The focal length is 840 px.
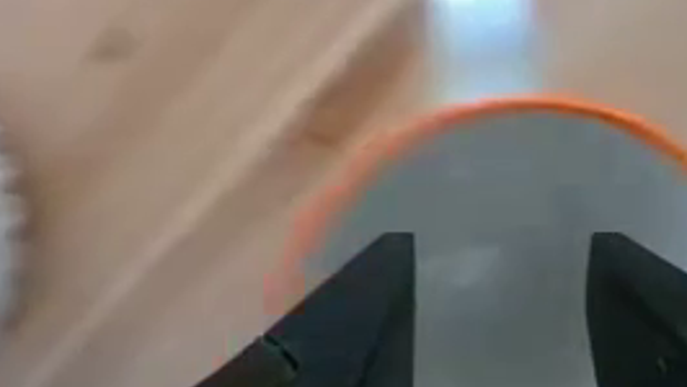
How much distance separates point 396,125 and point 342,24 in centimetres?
3.2

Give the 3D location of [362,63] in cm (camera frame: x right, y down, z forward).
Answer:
(0.6, -3.7, 23.6)

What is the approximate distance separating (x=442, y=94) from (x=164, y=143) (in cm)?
8.0

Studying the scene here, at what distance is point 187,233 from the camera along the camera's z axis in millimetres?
244

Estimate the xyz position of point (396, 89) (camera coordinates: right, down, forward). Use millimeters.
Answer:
(15, -30, 237)

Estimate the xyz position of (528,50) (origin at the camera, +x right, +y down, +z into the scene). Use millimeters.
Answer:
(53, -41, 233)

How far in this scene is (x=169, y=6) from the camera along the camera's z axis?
23.6 cm

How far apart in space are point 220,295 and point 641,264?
0.170m

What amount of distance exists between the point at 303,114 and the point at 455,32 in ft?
0.161

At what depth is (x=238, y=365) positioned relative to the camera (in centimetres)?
7.1

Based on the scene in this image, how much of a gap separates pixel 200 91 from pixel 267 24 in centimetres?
2.7

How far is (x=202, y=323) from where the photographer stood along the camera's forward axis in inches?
9.75

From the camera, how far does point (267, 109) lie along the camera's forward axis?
0.239 m

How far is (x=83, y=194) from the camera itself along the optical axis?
0.244 m

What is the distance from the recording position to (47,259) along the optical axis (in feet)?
0.810

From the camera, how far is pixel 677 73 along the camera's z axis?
0.762 feet

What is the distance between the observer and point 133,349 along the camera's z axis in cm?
24.9
